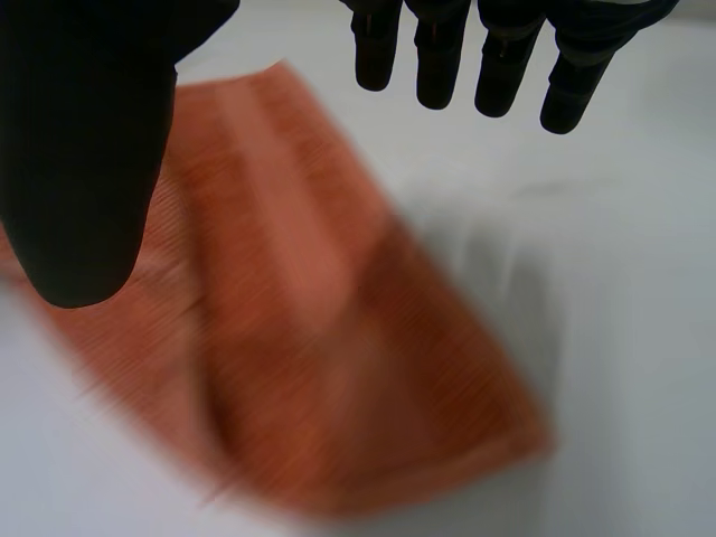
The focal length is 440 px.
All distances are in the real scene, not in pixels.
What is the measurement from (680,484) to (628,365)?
0.170ft

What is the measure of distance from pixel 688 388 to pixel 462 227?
13.3 cm

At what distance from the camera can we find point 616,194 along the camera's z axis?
0.268 metres

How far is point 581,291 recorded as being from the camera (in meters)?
0.231

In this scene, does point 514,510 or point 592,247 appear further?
point 592,247

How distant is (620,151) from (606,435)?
0.628ft

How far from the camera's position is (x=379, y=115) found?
0.317m

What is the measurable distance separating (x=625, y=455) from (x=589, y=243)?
0.113 meters

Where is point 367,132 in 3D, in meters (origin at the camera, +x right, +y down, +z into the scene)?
(0.009, -0.092, 0.307)

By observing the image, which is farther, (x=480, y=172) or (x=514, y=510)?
(x=480, y=172)

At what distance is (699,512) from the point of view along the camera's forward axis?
175 millimetres

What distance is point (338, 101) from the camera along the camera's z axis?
32.9 centimetres

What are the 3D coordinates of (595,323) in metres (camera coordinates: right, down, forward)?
(0.122, 0.030, 0.221)

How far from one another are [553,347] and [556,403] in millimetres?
27

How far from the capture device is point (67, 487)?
18.7 centimetres

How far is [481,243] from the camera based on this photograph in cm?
25.0

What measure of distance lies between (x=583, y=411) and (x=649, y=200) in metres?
0.145

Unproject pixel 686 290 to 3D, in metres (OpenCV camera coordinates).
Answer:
(0.175, 0.013, 0.230)

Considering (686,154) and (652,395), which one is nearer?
(652,395)

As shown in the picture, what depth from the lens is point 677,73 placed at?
380 mm

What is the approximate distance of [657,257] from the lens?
24.1 centimetres
